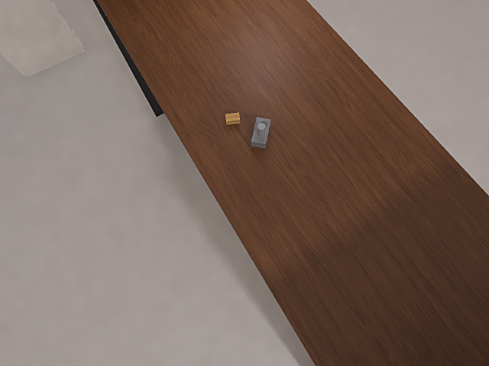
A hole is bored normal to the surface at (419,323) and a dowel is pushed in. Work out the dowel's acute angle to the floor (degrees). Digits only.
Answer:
90
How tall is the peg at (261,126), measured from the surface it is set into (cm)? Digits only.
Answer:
3.6
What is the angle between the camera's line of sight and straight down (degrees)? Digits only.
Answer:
20
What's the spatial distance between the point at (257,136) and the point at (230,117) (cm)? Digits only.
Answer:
9.1
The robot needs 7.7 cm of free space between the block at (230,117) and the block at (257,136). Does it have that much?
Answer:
no
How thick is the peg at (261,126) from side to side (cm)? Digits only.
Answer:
1.8
